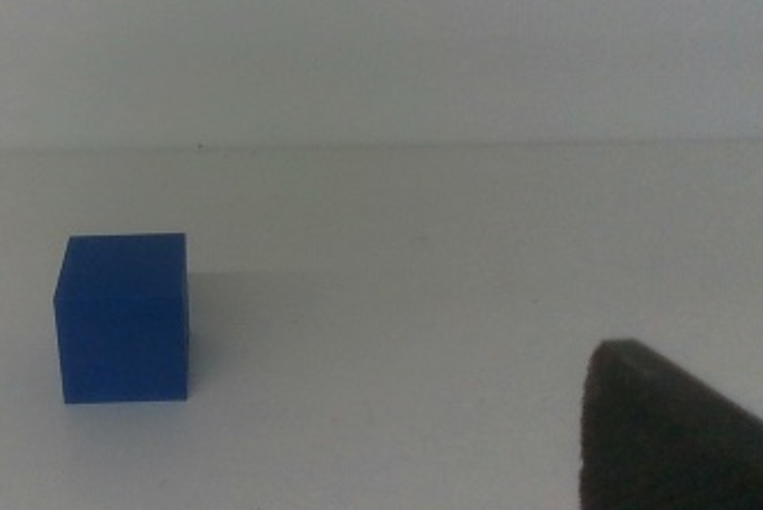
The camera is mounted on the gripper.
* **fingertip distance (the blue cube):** 0.304 m.
